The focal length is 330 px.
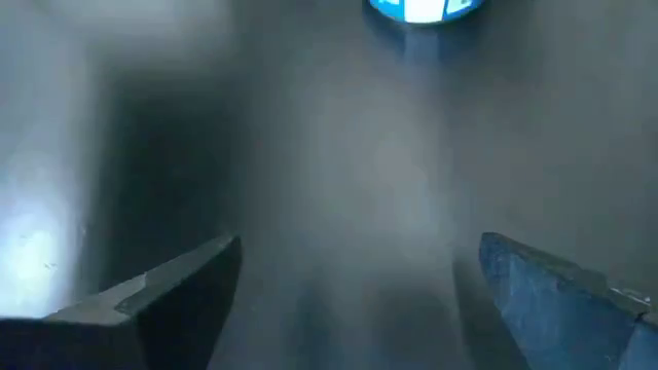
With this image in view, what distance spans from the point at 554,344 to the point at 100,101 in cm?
25.6

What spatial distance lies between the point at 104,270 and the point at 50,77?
0.478 ft

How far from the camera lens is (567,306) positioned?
0.07 meters

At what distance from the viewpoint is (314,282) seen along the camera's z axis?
0.15 metres

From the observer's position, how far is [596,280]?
72 mm

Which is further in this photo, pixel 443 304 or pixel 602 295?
pixel 443 304

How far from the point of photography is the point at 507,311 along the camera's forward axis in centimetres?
9.2

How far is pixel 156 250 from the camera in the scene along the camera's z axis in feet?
0.56

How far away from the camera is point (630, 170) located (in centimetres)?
14.5

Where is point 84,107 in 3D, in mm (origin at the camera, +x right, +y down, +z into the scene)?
(-157, -51, 210)

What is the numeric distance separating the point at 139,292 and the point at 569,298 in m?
0.09

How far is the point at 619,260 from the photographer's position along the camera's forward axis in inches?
5.33

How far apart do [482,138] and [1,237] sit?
0.889 ft

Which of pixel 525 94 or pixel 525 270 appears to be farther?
pixel 525 94

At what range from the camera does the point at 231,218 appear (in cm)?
17.0

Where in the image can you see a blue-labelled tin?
(426, 8)

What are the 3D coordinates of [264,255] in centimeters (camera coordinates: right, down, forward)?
(-3.3, 3.3, 16.1)

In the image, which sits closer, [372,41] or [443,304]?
[443,304]
